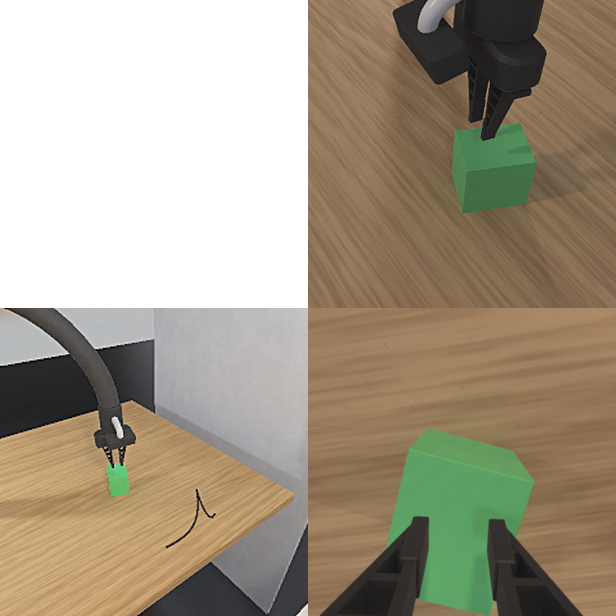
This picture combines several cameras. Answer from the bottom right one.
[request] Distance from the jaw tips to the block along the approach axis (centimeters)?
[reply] Close to 2.5 cm.
